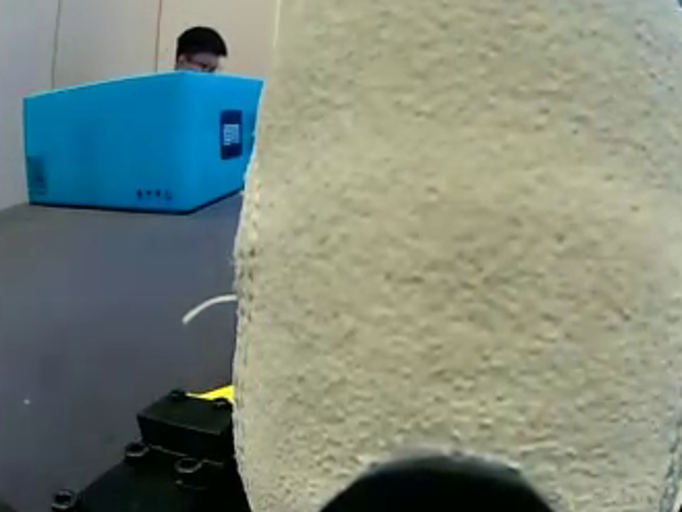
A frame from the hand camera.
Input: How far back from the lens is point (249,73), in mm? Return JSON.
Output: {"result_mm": 2649}
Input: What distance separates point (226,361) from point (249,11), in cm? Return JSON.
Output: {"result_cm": 282.8}
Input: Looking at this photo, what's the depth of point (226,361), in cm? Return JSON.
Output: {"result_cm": 18.2}
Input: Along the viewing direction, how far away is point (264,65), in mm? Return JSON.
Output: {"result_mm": 2680}
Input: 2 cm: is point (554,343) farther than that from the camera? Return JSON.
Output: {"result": true}
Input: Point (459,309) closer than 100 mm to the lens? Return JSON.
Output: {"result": true}
